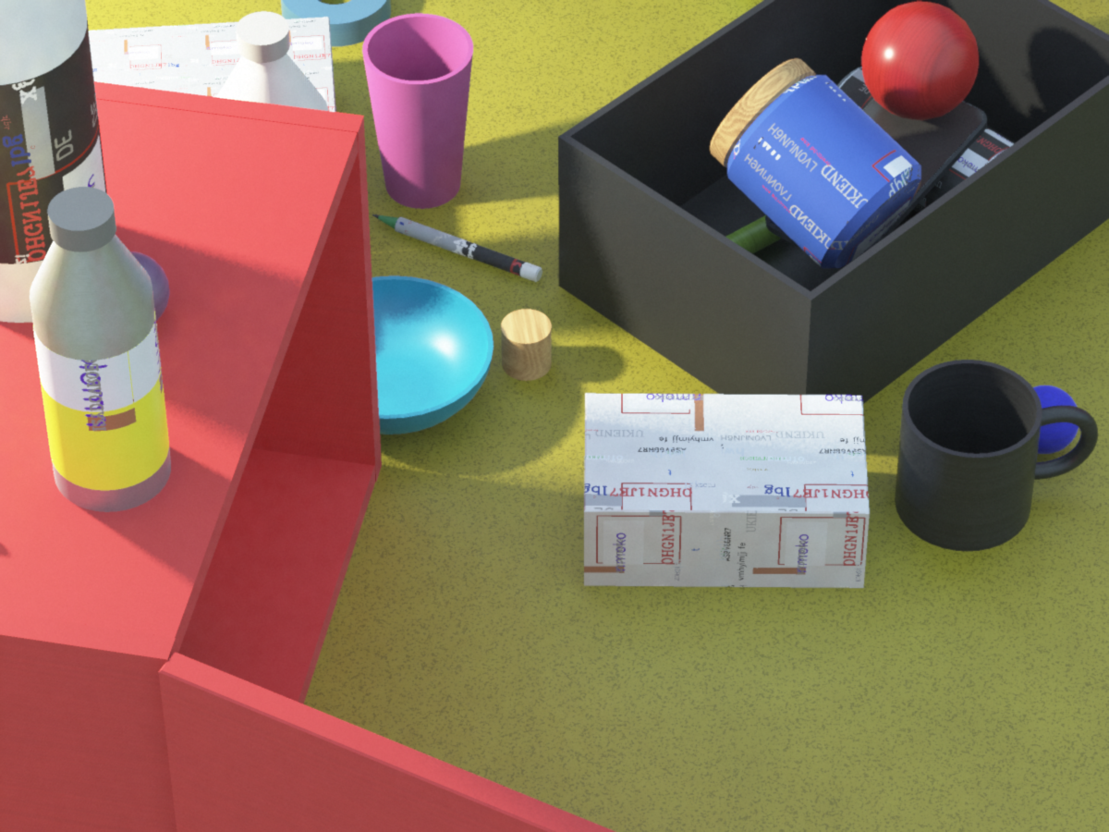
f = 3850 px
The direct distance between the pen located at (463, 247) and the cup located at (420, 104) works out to 0.1 m.
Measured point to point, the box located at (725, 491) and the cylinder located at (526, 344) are 0.2 m apart.
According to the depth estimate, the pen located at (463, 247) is 2.4 m from the camera.
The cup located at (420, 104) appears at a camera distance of 2.3 m.
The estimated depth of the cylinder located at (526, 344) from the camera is 2.3 m.
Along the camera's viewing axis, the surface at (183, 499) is 1.8 m out.
